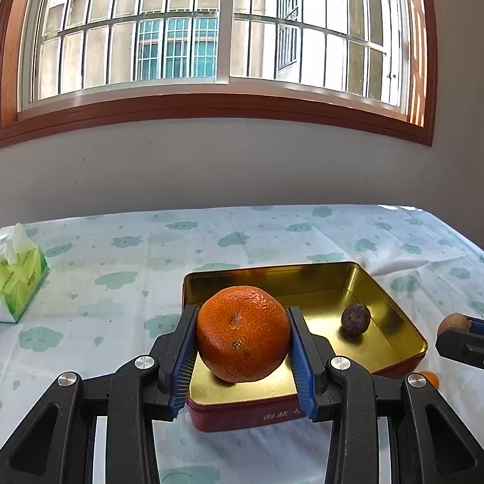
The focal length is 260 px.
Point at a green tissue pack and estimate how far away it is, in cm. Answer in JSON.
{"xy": [16, 261], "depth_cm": 28.3}
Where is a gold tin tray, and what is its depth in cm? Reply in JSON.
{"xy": [322, 289], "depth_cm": 36.1}
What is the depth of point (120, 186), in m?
0.67
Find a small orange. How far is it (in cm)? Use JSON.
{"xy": [243, 327], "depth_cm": 9.6}
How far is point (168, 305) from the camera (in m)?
0.33
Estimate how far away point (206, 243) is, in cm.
48.4
